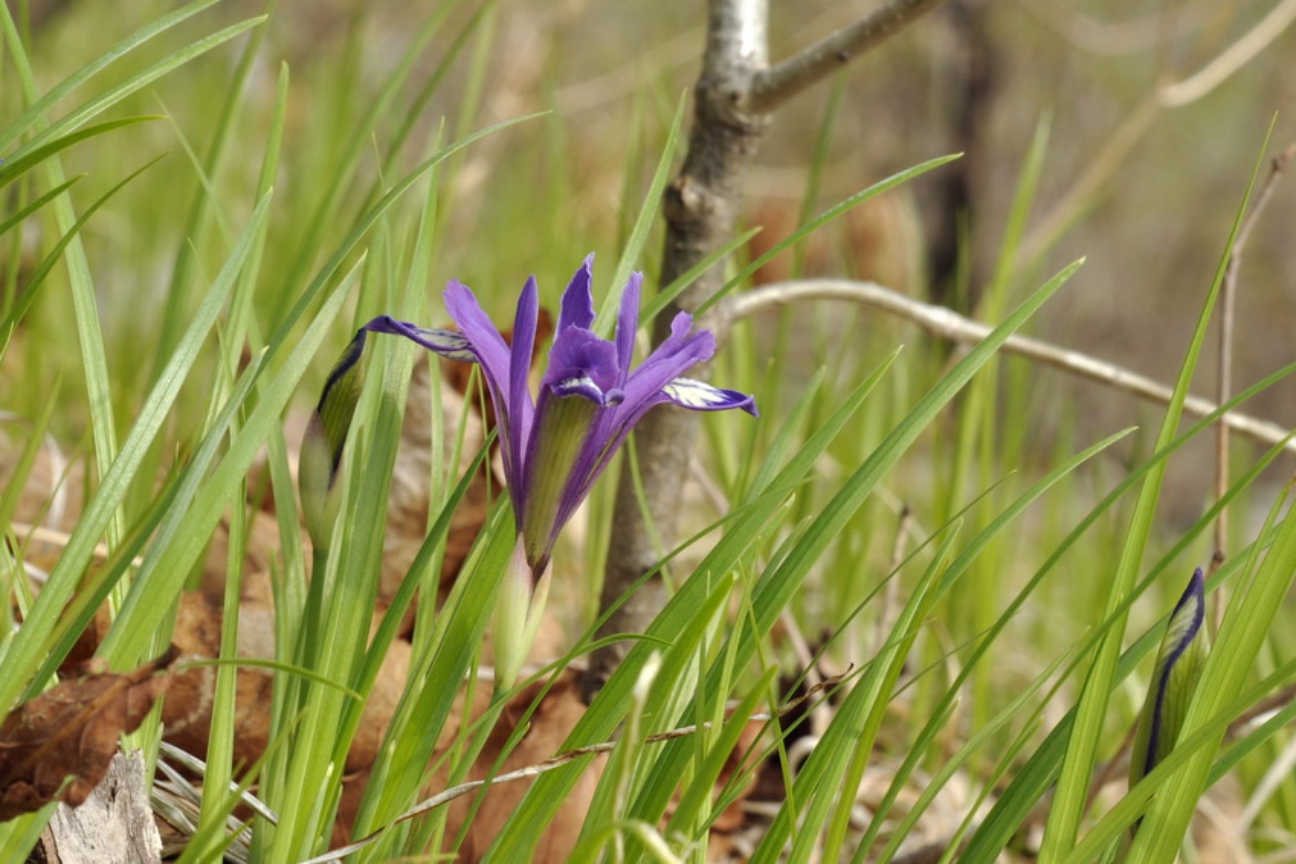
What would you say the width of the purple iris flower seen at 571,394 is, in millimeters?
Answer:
43
